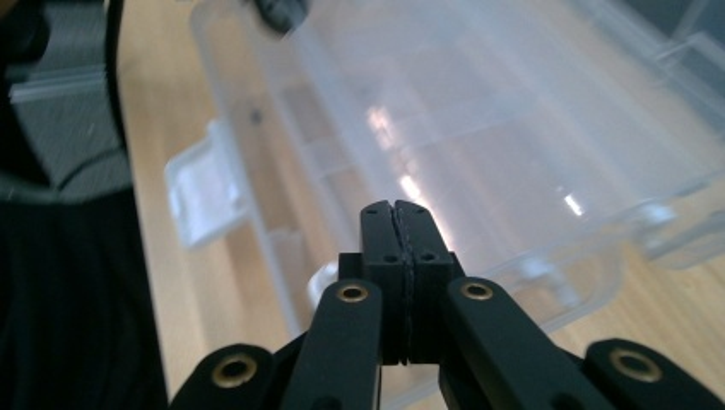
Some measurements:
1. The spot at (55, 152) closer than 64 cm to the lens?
No
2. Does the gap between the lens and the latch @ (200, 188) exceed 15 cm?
Yes
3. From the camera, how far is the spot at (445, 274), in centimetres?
Around 7.6 cm.
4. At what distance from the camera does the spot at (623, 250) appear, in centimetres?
Depth: 33.7 cm.
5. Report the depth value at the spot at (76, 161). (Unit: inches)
I'd estimate 40.4 in.
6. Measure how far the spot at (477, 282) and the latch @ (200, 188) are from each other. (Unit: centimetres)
About 21.3 cm apart.
